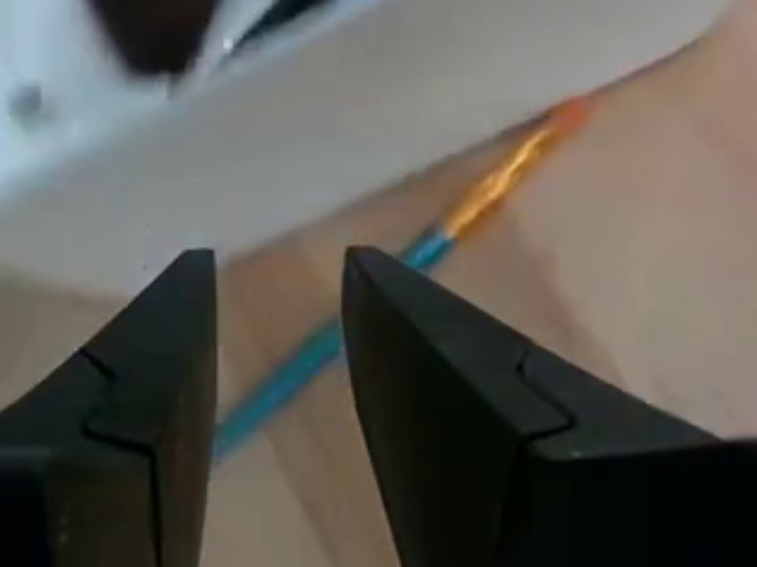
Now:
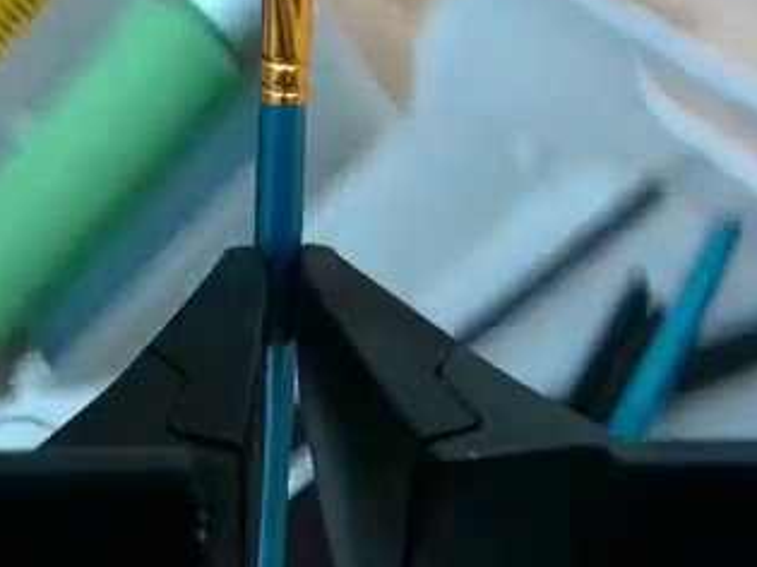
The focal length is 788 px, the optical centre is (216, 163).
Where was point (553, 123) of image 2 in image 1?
out of view
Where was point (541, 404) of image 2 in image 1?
on the gripper
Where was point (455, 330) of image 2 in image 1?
out of view
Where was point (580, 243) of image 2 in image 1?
out of view
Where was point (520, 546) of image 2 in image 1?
on the gripper
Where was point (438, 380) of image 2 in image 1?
on the gripper
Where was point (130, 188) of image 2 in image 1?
out of view
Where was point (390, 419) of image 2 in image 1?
on the gripper
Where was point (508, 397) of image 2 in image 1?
on the gripper
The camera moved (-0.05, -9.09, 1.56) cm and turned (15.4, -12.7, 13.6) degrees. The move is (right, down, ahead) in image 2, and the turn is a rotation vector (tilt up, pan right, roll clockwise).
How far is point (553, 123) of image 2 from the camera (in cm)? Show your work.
In image 1: out of view, so can't triangulate
Depth ≈ 20.7 cm
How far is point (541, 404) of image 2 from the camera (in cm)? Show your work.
In image 1: it moves with the camera, so can't triangulate
Depth ≈ 6.5 cm
